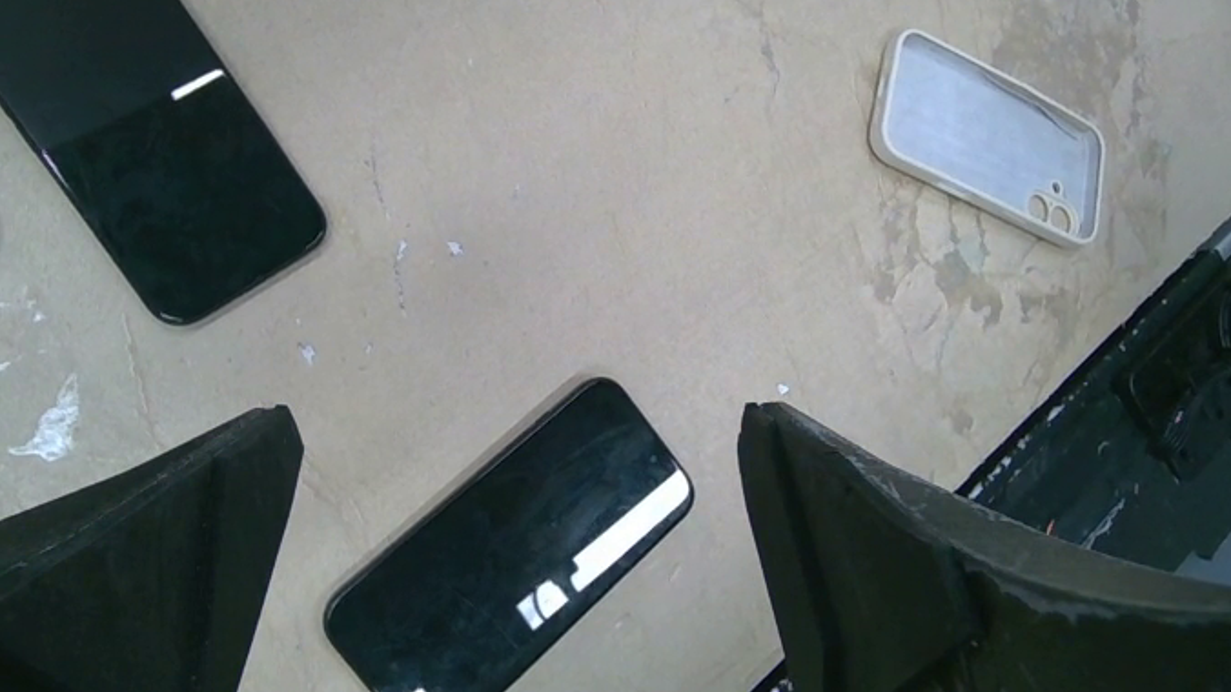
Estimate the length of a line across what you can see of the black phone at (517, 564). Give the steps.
Physical span ≈ 7.3 cm
Edges: (451, 490), (571, 625)
Span in pixels = √((571 − 451)² + (625 − 490)²) = 181 px
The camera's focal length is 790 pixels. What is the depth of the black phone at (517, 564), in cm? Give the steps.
Depth = focal length × physical span ÷ span in pixels = 790 × 7.3 ÷ 181 = 31.9 cm
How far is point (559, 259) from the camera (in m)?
0.34
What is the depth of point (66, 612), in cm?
7.9
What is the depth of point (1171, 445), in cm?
42.4
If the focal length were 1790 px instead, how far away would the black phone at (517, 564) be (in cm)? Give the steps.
Depth = focal length × physical span ÷ span in pixels = 1790 × 7.3 ÷ 181 = 72.2 cm
